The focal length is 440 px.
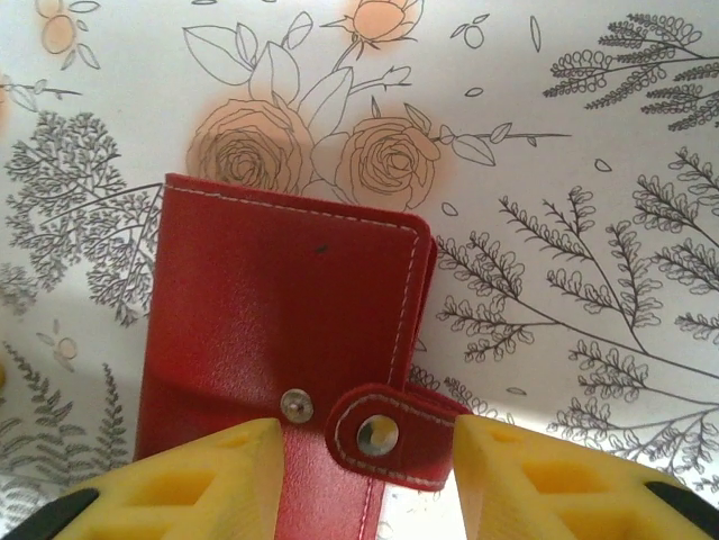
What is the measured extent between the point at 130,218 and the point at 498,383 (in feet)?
0.396

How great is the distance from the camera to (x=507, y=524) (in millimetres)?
63

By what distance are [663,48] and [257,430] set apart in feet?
0.399

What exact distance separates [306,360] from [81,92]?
0.373ft

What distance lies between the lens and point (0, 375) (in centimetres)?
15.8

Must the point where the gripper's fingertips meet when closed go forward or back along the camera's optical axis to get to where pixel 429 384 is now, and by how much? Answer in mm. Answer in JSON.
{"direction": "forward", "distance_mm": 27}

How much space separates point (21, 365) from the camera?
155 mm

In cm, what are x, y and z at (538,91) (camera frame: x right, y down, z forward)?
(4.3, -4.4, 10.7)

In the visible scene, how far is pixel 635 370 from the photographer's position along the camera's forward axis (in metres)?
0.108

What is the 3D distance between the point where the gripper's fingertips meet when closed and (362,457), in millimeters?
11

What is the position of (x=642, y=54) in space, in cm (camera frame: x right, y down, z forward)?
(6.5, -5.0, 10.1)

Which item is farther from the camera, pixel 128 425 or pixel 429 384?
pixel 128 425

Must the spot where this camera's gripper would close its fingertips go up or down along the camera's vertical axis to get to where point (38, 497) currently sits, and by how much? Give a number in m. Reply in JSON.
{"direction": "down", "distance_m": 0.048}

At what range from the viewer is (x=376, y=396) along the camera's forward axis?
99 millimetres

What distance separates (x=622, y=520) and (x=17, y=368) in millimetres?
186

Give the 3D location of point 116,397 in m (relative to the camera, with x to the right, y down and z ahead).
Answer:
(-0.083, 0.043, 0.146)

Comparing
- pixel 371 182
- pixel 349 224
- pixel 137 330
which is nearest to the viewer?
pixel 349 224

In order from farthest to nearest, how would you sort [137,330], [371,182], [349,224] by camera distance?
[137,330] > [371,182] > [349,224]

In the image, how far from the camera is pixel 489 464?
0.070m

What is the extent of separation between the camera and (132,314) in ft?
0.464

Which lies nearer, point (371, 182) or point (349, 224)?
point (349, 224)

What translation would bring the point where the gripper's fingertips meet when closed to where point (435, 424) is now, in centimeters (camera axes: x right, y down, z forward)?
(1.6, 0.0, 0.8)

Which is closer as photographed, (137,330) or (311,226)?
(311,226)

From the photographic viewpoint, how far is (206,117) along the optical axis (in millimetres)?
129

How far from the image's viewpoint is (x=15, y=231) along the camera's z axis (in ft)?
0.491

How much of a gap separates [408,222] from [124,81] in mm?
104

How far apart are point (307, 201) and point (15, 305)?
0.125 m
